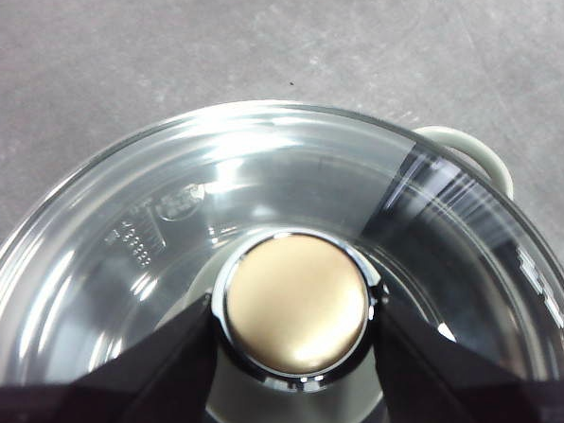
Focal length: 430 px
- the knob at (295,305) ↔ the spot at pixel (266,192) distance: 10 centimetres
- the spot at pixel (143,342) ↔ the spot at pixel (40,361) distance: 10 centimetres
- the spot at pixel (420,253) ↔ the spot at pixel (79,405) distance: 16 centimetres
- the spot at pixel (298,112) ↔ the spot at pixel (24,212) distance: 26 centimetres
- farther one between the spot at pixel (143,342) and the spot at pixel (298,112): the spot at pixel (298,112)
